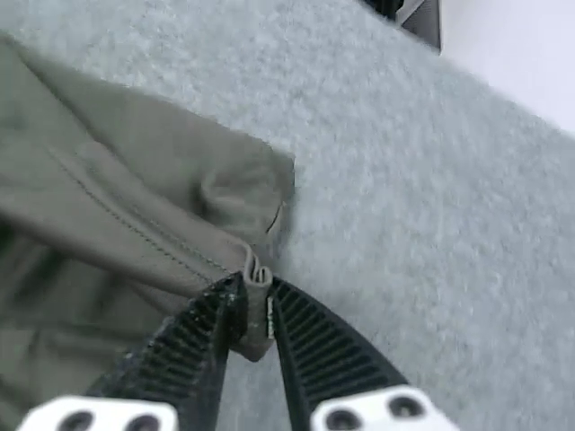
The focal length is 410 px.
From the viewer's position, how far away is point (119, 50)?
0.277m

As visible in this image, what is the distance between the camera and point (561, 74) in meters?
0.556

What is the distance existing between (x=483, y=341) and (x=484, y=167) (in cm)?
14.7

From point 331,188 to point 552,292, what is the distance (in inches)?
7.61

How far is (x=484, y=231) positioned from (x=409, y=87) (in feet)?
0.456

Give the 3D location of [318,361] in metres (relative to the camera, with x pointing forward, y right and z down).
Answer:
(0.092, 0.008, 0.034)

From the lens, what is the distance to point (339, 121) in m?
0.317

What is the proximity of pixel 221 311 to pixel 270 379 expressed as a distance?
0.451ft

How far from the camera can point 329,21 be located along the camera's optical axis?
14.15 inches

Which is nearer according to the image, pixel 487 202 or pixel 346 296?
pixel 346 296

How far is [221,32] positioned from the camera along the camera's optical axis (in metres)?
0.314

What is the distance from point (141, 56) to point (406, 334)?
10.23 inches

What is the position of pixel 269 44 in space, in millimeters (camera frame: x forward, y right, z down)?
(327, -10, -132)

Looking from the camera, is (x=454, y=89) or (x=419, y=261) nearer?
(x=419, y=261)

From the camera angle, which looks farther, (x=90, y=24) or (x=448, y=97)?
(x=448, y=97)

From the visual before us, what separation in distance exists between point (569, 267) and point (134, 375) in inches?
14.38

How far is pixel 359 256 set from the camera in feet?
0.923

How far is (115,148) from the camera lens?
23.5cm

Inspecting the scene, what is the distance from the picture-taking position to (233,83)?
0.989ft

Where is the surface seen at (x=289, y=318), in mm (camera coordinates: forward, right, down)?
(109, 2, 29)

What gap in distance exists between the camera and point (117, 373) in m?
0.084
